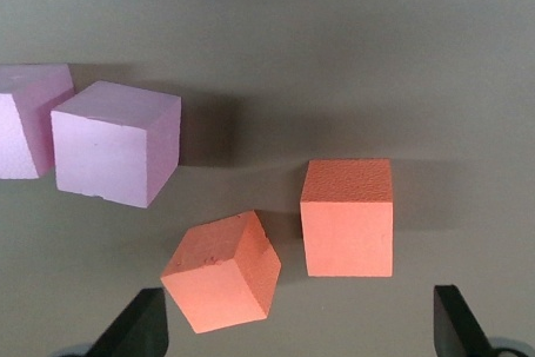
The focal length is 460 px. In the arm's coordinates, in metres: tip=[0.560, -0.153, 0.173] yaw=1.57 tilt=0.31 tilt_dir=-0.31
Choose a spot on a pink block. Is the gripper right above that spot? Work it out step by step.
Pink block: at (2, 104)
Spot straight below the gripper: (335, 110)
Gap right in the picture ≈ -0.199 m
Gap up in the picture ≈ 0.026 m
Picture right, in the arm's axes = (cos(yaw), sin(yaw)) = (cos(1.57), sin(1.57)) = (0.001, 1.000)
Picture up, in the arm's axes = (-sin(yaw), cos(yaw)) = (-1.000, 0.001)
Move = gap right × picture right + gap up × picture up = -0.199 × (0.001, 1.000) + 0.026 × (-1.000, 0.001) = (-0.026, -0.199) m
Goal = tip + move = (0.560, -0.153) + (-0.026, -0.199) = (0.534, -0.352) m
Length of the move = √((-0.026)² + (-0.199)²) = 0.201 m
Lined up (within 0.02 m)? 0.201 ≥ 0.02, so no
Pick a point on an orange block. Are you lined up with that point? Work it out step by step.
Orange block: at (219, 277)
Spot straight below the gripper: (335, 110)
Gap right in the picture ≈ -0.080 m
Gap up in the picture ≈ -0.106 m
Picture right, in the arm's axes = (cos(yaw), sin(yaw)) = (cos(1.57), sin(1.57)) = (0.001, 1.000)
Picture up, in the arm's axes = (-sin(yaw), cos(yaw)) = (-1.000, 0.001)
Move = gap right × picture right + gap up × picture up = -0.080 × (0.001, 1.000) + (-0.106) × (-1.000, 0.001) = (0.106, -0.080) m
Goal = tip + move = (0.560, -0.153) + (0.106, -0.080) = (0.666, -0.233) m
Length of the move = √(0.106² + (-0.080)²) = 0.133 m
Lined up (within 0.02 m)? 0.133 ≥ 0.02, so no
